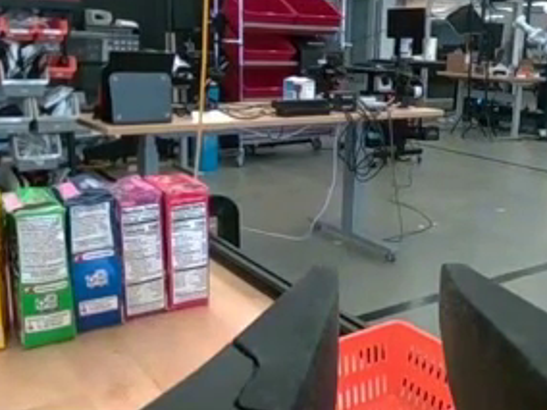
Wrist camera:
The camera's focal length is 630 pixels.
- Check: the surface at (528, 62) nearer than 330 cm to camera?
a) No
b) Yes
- a) No
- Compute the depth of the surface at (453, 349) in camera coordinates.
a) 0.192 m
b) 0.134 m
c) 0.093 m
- c) 0.093 m
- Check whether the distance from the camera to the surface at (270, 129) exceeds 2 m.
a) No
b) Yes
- b) Yes
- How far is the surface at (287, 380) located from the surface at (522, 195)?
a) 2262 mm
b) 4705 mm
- b) 4705 mm
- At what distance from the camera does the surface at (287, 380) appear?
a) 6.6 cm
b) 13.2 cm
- a) 6.6 cm
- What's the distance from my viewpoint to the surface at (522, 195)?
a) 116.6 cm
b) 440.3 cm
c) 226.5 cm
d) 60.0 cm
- b) 440.3 cm
